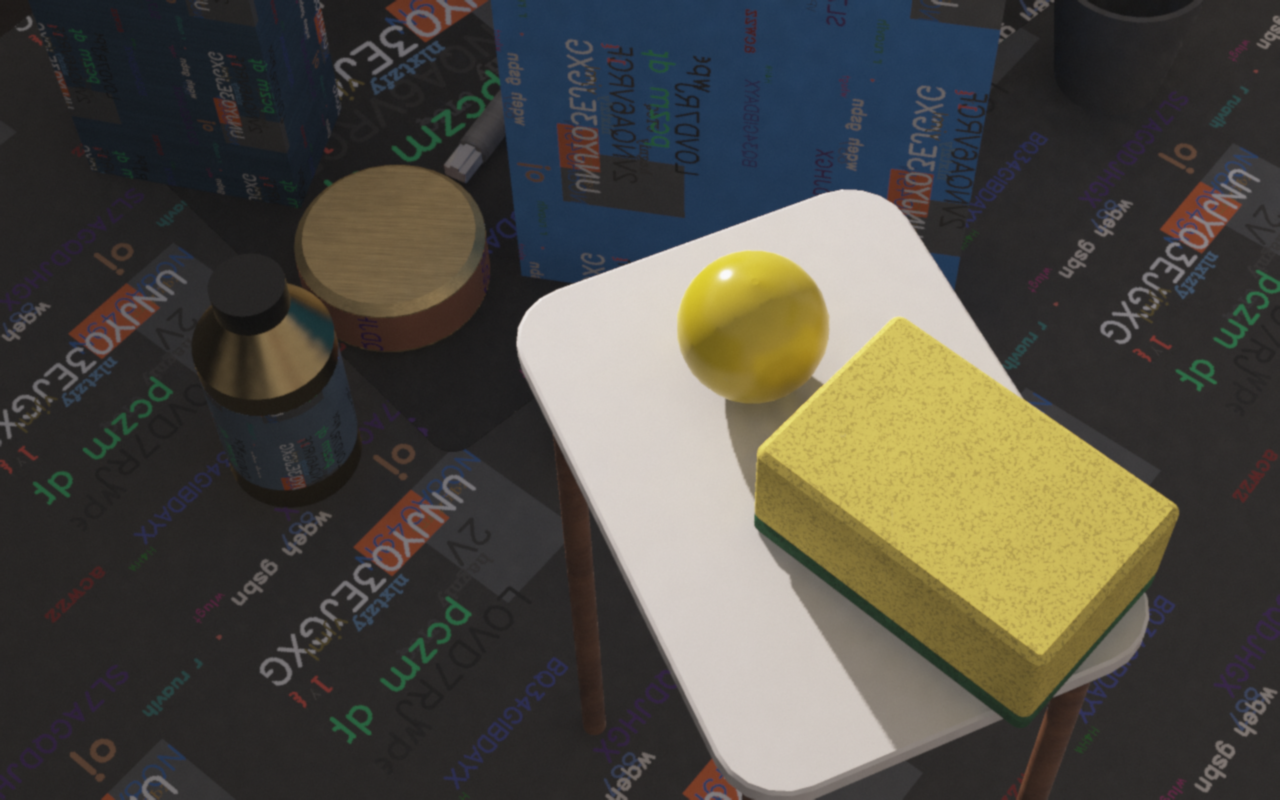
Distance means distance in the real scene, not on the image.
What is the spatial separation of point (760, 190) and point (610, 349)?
28.0 centimetres

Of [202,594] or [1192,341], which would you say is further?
[1192,341]

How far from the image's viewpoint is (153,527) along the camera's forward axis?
2.928ft

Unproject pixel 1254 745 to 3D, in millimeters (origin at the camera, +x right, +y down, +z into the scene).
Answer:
(242, 136, 828)

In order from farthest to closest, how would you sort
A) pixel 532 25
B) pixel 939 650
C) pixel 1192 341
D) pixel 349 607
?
pixel 1192 341
pixel 349 607
pixel 532 25
pixel 939 650

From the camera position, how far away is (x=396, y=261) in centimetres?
92.2

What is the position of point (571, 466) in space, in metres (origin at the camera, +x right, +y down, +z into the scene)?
(-0.019, 0.019, 0.594)

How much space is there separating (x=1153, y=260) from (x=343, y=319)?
367 mm

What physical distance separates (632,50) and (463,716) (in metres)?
0.273

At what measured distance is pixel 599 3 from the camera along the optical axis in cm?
80.0

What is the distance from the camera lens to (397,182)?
0.947 meters

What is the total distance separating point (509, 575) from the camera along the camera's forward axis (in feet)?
2.875

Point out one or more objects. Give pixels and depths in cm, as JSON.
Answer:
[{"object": "sponge", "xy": [960, 518], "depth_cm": 53.2}, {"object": "plug", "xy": [478, 142], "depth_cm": 98.5}]

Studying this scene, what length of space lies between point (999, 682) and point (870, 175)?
1.184ft

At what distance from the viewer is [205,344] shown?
828mm

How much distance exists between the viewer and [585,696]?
2.648 ft

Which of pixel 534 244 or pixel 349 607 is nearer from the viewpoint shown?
pixel 349 607

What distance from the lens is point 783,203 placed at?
879 mm
